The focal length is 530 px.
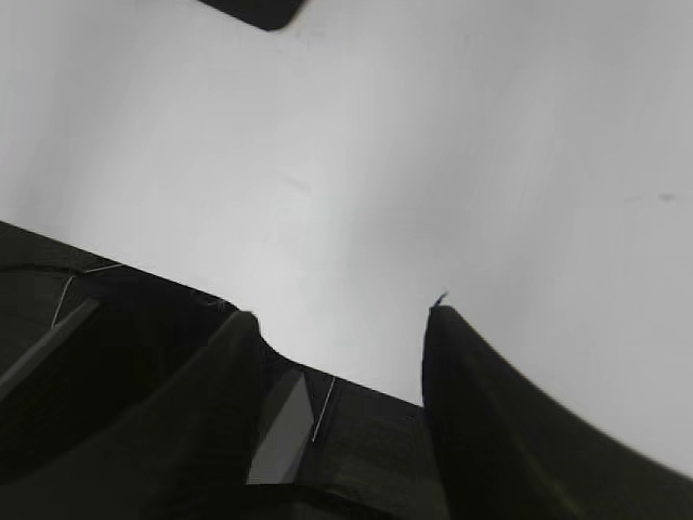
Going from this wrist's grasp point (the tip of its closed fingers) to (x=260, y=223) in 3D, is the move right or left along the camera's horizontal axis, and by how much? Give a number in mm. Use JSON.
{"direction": "left", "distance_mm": 57}

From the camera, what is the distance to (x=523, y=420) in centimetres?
7.6

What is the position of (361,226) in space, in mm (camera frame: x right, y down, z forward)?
(8, -9, 345)

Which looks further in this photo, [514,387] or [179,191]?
[179,191]

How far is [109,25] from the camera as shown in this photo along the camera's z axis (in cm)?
34.4

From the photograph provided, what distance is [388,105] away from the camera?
338 millimetres

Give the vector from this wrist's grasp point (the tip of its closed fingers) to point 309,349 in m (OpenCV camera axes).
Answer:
(-0.025, 0.047, 0.231)

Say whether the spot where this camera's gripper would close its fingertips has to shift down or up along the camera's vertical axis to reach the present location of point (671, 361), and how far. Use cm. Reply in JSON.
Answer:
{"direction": "down", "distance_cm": 5.1}

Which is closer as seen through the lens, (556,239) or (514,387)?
(514,387)

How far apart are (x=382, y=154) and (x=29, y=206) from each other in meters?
0.236

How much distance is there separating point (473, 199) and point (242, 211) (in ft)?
0.493

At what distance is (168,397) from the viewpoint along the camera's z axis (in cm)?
8.2

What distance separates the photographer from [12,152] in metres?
0.354

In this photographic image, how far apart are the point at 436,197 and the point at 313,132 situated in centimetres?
9.0

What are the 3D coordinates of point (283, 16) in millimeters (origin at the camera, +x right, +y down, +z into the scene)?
(-41, -141, 336)

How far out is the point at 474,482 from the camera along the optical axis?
8.5 cm

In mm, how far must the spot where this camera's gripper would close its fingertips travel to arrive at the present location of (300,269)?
230

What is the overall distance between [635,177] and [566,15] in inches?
4.25

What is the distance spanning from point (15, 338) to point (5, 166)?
3.230 feet

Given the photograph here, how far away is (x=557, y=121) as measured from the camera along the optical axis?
333 millimetres

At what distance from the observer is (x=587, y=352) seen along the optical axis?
0.343 meters

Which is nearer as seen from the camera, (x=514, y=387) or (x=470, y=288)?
(x=514, y=387)

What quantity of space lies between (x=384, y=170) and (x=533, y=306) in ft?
0.423

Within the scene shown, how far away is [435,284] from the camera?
0.345 meters

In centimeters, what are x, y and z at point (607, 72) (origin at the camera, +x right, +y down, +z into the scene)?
(15.9, -10.3, 32.9)
